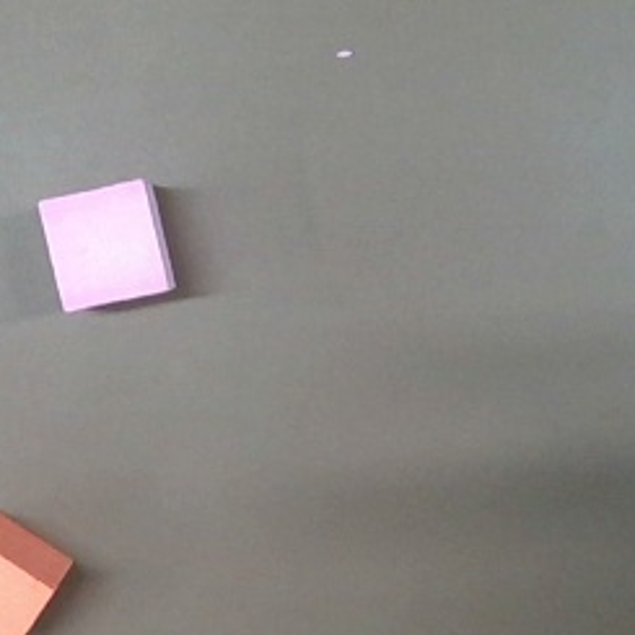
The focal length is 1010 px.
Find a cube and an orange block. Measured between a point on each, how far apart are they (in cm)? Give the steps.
Cube: pixel (104, 239), depth ~ 55.1 cm
Orange block: pixel (1, 576), depth ~ 57.2 cm
Gap across the image ~ 19.9 cm
Depth gap = 57.2 - 55.1 = 2.1 cm
Total distance = sqrt(gap across the image**2 + depth gap**2) = sqrt(19.9**2 + 2.1**2) = 20.0 cm
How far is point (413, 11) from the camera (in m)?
0.587
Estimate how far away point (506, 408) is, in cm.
60.9
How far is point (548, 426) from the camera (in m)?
0.609
